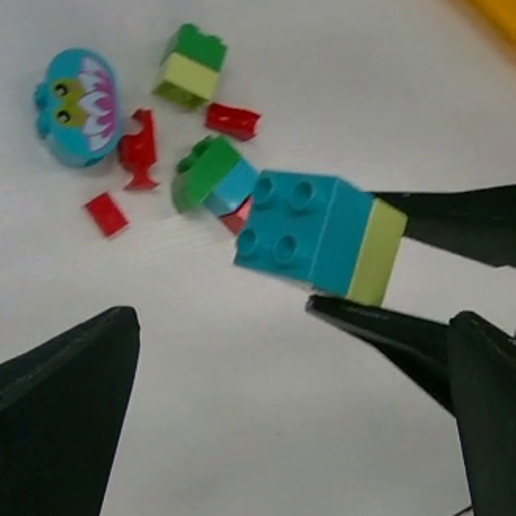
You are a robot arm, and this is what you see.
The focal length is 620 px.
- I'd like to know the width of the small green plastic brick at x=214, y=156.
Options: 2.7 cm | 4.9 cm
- 2.7 cm
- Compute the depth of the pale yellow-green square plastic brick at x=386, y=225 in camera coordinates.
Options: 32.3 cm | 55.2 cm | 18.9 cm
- 18.9 cm
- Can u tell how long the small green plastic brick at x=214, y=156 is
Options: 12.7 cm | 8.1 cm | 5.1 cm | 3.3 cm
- 5.1 cm
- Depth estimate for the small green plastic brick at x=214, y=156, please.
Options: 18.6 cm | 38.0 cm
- 38.0 cm
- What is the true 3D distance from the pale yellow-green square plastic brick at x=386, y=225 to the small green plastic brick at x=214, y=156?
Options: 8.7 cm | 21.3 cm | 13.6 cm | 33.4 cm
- 21.3 cm
